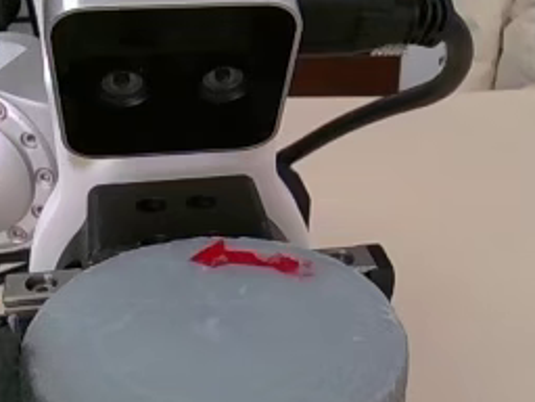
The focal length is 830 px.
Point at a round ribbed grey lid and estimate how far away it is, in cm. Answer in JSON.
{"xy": [218, 392], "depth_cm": 8.9}
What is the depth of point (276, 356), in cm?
9.4
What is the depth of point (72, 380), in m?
0.091
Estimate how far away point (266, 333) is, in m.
0.099
